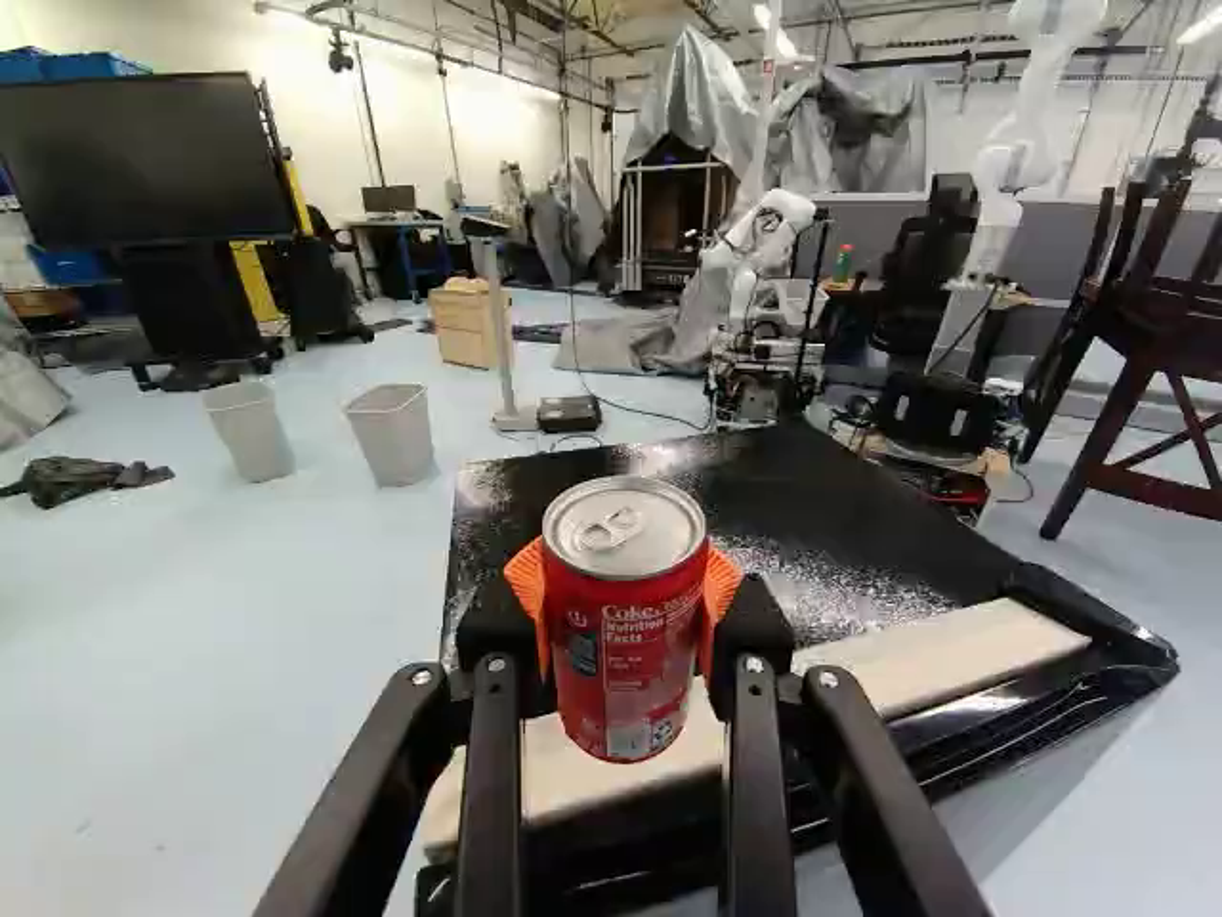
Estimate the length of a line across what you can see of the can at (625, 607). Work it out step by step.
Physical span: about 11.1 cm
Edges: (625, 476), (625, 761)
Span in the image = 761 - 476 = 285 px
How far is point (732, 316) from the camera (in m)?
2.429
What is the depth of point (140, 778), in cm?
98.5
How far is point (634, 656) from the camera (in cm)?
14.6
